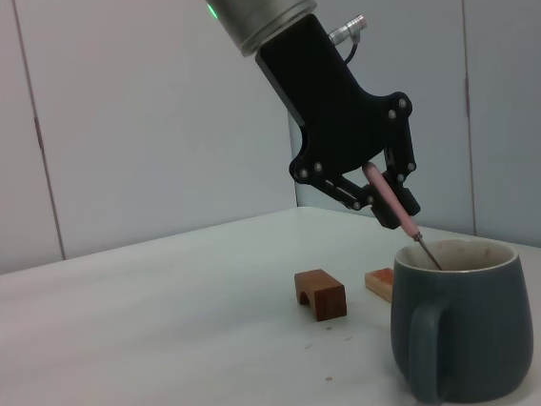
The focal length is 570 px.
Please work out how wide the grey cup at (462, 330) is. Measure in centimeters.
The grey cup at (462, 330): about 8.7 cm.
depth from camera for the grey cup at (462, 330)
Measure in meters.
It's 0.351 m away.
